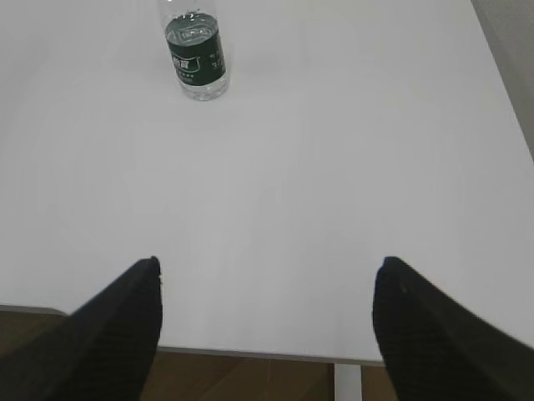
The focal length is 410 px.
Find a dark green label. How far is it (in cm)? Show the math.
Position in the image: (198, 63)
Endpoints: (175, 65), (223, 55)
Size in the image = √((223 − 175)² + (65 − 55)²) = 49 px
Real size ≈ 5.5 cm
Depth = focal length × real size ÷ size in the image = 410 × 5.5 ÷ 49 = 46.0 cm
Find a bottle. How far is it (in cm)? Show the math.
Position in the image: (189, 24)
Endpoints: (170, 52), (221, 43)
Size in the image = √((221 − 170)² + (52 − 43)²) = 52 px
Real size ≈ 5.6 cm
Depth = focal length × real size ÷ size in the image = 410 × 5.6 ÷ 52 = 44.2 cm
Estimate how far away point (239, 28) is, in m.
0.571
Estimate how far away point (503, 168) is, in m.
0.416
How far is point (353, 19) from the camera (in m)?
0.573
